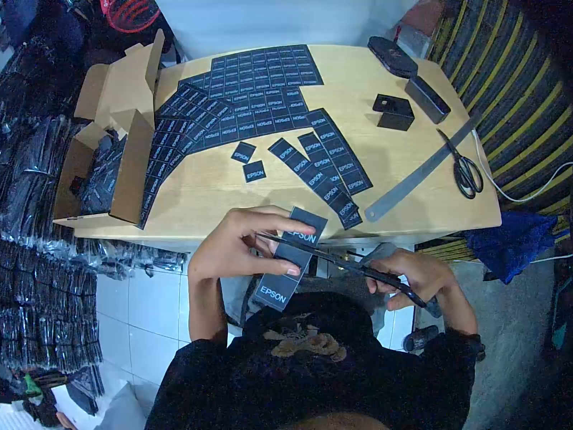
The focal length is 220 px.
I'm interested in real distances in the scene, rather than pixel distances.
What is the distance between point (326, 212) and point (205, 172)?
0.821 feet

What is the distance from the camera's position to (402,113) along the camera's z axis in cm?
39.3

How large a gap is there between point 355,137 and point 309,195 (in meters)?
0.167

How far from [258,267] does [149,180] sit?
1.218 ft

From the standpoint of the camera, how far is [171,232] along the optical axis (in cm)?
40.2

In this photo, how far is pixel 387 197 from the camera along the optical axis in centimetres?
39.8

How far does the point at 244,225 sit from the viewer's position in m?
0.222

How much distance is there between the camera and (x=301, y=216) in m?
0.234

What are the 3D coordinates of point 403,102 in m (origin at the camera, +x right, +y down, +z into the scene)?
(0.267, -0.240, 0.389)

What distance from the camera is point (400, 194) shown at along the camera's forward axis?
399 mm

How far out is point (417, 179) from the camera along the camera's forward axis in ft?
1.332

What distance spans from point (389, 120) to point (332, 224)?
258 millimetres

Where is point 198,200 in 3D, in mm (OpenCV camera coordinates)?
(-171, -30, 403)

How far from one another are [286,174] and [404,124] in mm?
291

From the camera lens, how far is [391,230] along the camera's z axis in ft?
1.293

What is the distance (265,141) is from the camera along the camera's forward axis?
439 millimetres

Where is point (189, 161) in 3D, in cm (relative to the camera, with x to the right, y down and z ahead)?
(-20.6, -11.7, 43.1)
